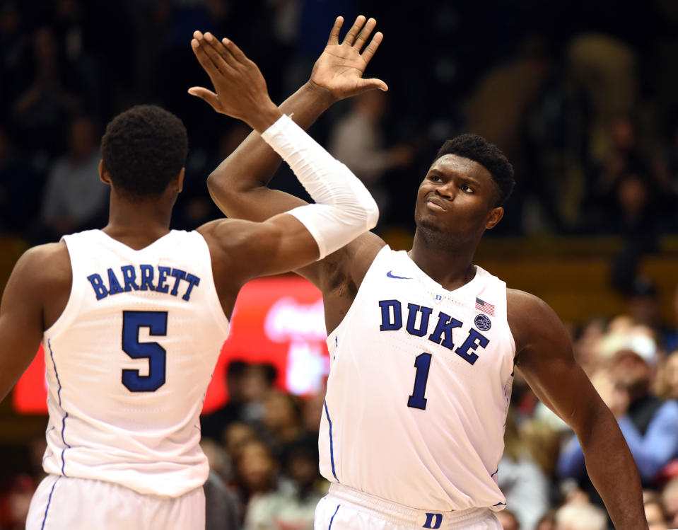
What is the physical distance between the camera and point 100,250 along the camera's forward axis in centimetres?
775

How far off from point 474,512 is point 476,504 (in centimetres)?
16

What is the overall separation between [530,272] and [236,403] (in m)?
3.19

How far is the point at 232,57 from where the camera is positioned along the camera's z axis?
8.71m

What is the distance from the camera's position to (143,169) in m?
7.82

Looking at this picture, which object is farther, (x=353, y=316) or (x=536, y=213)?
(x=536, y=213)

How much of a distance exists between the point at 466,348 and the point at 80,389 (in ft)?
6.59

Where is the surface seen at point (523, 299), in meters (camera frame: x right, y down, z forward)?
(0.77, 0.15, 9.45)

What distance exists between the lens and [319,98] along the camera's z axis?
929 cm

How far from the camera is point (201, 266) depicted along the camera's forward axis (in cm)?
789

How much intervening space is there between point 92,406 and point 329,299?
6.99ft

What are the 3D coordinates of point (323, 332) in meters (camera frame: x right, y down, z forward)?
(-0.16, 0.71, 23.67)

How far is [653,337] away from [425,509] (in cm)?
947

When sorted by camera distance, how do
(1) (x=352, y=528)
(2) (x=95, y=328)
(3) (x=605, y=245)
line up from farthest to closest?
1. (3) (x=605, y=245)
2. (1) (x=352, y=528)
3. (2) (x=95, y=328)

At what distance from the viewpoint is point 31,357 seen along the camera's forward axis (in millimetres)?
7621

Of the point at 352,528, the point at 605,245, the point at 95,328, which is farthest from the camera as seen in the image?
the point at 605,245

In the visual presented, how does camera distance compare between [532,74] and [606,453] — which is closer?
[606,453]

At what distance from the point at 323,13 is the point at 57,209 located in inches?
140

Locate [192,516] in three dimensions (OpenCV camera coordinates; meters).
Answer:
(-0.52, 0.89, 7.98)

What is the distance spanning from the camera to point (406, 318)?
9164mm

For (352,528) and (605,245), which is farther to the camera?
(605,245)

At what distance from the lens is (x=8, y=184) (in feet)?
81.5

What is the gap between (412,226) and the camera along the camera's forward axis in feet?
74.4
